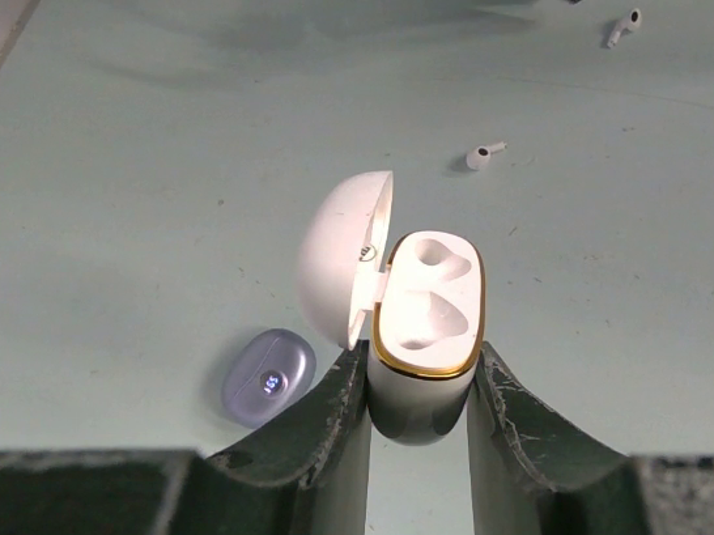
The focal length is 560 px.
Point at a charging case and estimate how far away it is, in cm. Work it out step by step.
Location: (421, 294)
Edges: (332, 192), (465, 398)
Apparent span = sqrt((465 - 332)^2 + (398 - 192)^2) = 245 px
Physical span ≈ 5.0 cm
Distance = focal length * physical span / apparent span = 560 * 5.0 / 245 = 11.4 cm
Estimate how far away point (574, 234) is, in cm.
37.2
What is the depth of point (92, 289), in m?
0.402
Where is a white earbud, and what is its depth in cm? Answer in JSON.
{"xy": [479, 155], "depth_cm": 38.3}
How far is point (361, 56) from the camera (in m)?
0.437
